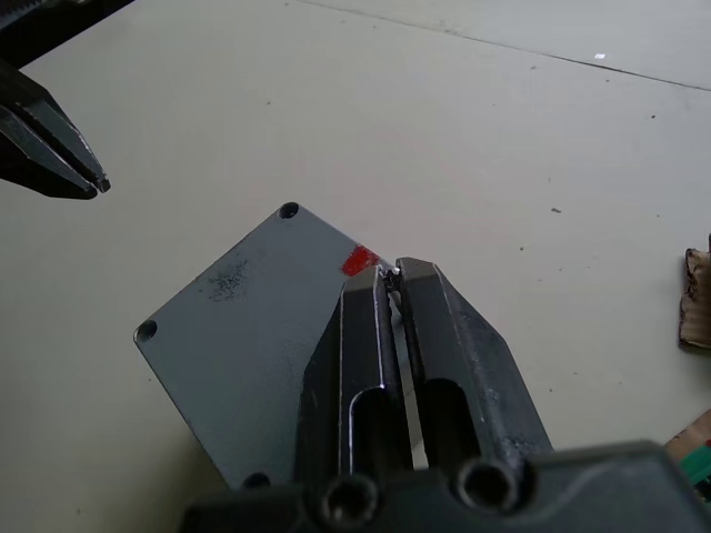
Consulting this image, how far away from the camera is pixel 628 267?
170mm

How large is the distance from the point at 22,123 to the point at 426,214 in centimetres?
15.7

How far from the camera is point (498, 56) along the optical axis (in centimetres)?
28.0

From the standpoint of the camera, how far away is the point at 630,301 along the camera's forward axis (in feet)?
0.53

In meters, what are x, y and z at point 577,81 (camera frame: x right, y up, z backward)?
(0.129, 0.105, -0.250)

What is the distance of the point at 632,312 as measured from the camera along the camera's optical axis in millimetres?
159

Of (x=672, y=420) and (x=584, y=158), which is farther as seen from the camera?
(x=584, y=158)

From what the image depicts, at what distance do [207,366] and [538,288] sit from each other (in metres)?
0.13

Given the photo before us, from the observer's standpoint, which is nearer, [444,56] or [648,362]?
[648,362]

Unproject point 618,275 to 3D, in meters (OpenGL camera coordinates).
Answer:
(0.103, -0.005, -0.169)

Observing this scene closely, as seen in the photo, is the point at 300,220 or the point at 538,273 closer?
the point at 300,220

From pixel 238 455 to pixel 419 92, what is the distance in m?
0.24

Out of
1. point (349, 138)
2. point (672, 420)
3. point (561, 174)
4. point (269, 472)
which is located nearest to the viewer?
point (269, 472)

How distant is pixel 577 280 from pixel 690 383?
5.0 centimetres

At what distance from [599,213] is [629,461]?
0.17 metres

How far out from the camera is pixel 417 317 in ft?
0.26

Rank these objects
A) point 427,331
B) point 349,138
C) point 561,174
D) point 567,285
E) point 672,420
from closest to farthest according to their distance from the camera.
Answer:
point 427,331 → point 672,420 → point 567,285 → point 561,174 → point 349,138

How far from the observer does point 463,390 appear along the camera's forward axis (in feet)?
0.20

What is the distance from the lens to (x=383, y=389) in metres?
0.06

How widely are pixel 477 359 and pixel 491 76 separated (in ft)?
0.82

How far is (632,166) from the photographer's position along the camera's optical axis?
203 millimetres

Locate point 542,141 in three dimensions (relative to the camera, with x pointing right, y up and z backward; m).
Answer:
(0.096, 0.063, -0.223)

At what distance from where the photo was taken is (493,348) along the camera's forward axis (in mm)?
70
